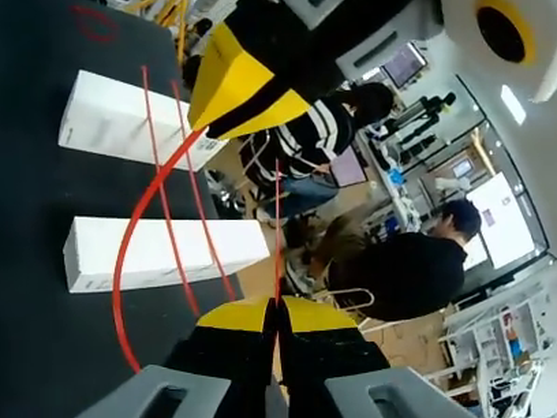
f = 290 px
quick q: the blocks @ 168,250 under 200 mm from the cam? Reply YES or NO.
NO

Between point 245,238 and point 485,245, which is further from where the shot was taken?
point 485,245

How far away from the viewer does point 74,71 sit? [mm]
404 mm

From this vantage point, how far off is point 133,204? [mm]
419 mm

So which is further, point 288,211 or point 473,88?
point 473,88

What distance is point 513,159 from the camera at? [mm]
4171 mm

Q: distance between the blocks @ 168,250 and point 133,204? [mm]
156 mm

